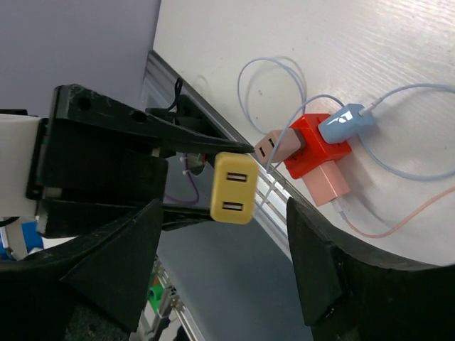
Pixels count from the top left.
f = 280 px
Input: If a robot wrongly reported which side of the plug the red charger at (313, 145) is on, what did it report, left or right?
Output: left
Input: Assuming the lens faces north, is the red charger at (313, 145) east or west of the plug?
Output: east
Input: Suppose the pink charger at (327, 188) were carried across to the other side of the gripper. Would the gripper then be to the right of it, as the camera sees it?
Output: yes
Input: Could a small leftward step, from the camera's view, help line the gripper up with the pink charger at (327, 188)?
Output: no
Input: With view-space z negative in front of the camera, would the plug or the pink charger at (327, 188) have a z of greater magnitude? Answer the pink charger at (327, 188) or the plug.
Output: the pink charger
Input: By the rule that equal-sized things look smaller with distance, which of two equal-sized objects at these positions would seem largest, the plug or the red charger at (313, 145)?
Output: the plug
